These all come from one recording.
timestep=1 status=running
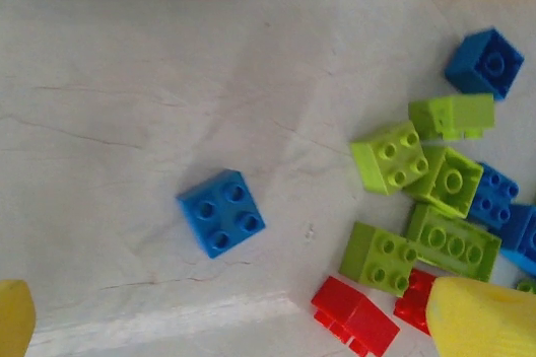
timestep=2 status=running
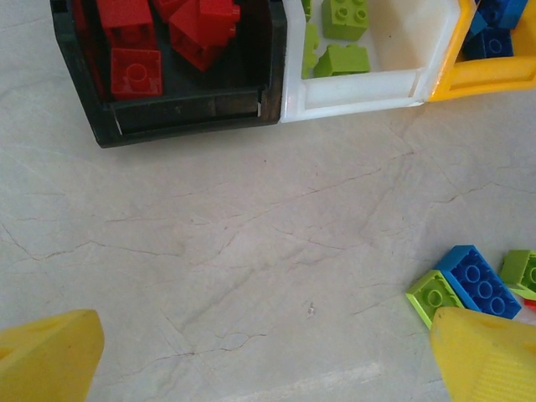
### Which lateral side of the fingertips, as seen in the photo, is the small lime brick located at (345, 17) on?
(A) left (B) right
(B)

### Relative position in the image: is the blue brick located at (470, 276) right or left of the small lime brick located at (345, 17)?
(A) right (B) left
(A)

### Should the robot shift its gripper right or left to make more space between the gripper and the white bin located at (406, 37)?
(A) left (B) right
(A)

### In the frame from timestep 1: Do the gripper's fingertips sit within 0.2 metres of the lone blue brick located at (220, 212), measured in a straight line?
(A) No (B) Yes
(B)

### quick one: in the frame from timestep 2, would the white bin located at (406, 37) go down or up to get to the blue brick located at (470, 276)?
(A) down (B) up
(A)

